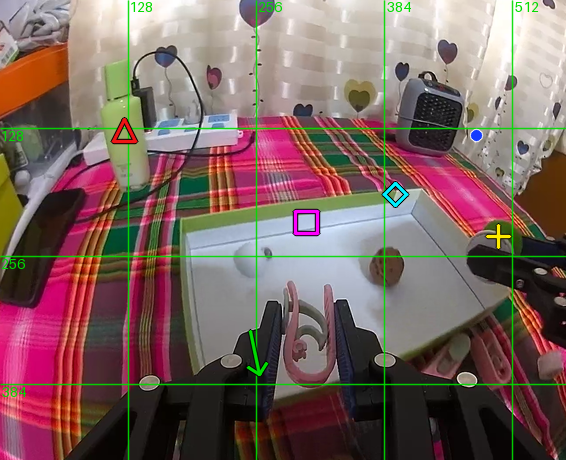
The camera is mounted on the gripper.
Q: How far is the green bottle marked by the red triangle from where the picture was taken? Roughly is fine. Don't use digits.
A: Twenty-four centimetres.
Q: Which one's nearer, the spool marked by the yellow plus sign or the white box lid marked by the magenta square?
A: The spool.
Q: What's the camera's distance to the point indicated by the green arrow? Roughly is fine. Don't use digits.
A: Seven centimetres.
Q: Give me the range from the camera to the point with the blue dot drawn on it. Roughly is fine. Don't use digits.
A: Sixty centimetres.
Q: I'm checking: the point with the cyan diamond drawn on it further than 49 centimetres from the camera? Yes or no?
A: No.
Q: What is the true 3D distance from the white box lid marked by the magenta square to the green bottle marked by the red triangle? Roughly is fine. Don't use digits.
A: Twenty-two centimetres.
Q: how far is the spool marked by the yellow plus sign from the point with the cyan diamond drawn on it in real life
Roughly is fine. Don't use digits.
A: Fourteen centimetres.
